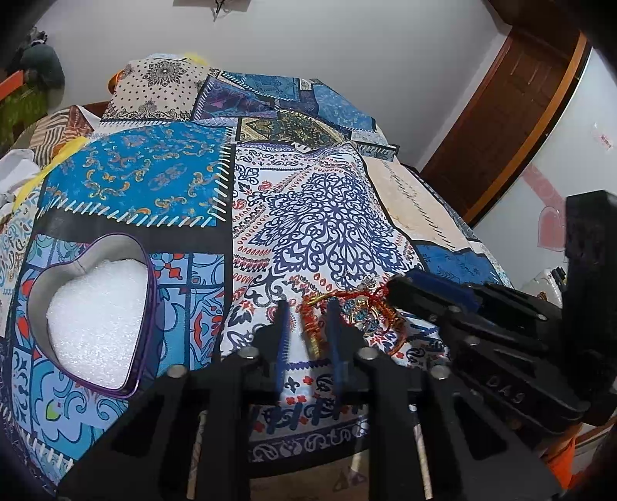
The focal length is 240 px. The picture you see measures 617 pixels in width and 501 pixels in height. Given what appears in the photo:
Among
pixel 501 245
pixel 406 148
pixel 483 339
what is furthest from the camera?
pixel 406 148

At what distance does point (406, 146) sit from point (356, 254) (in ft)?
6.873

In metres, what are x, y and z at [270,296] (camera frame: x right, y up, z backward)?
(-0.021, -0.027, -0.128)

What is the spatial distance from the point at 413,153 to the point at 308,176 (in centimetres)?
213.5

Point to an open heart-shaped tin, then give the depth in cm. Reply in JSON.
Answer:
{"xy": [150, 293], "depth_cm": 10.6}

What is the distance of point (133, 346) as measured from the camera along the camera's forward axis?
3.54 inches

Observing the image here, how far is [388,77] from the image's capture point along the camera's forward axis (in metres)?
1.262

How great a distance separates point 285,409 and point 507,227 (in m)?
1.276

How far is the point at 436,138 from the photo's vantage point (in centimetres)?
181.8

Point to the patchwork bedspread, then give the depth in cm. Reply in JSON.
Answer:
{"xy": [327, 215], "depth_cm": 17.9}

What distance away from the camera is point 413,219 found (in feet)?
0.909

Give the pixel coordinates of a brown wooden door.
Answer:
(502,115)

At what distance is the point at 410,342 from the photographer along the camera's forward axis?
0.132 metres

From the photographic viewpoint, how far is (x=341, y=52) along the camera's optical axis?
3.492 feet

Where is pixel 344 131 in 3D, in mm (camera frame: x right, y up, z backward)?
(92, 306, -562)

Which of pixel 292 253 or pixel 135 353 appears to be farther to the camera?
pixel 292 253

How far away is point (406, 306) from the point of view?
0.422ft

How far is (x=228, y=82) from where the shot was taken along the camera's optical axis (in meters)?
0.493

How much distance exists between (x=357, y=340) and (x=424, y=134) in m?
2.232

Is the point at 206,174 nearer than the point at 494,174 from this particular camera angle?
Yes
